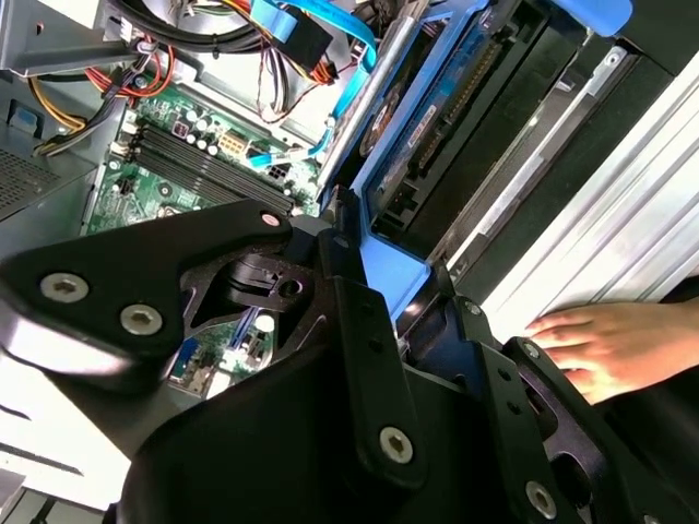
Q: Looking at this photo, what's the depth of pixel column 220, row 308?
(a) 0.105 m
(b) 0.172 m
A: a
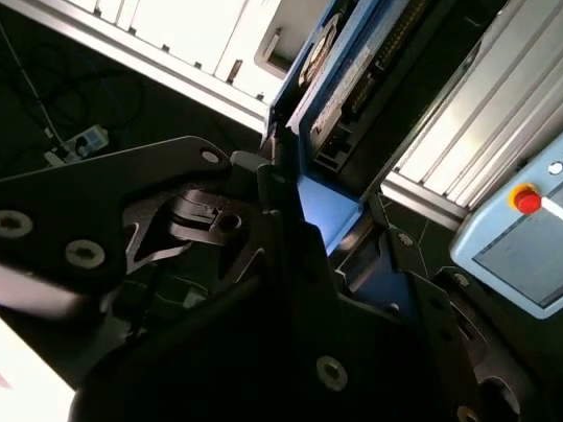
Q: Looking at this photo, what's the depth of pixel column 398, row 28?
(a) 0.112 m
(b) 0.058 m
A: a
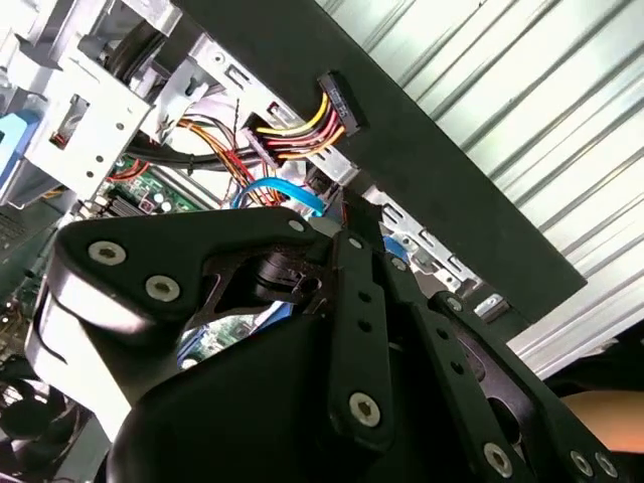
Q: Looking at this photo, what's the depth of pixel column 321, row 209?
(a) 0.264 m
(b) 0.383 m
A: a
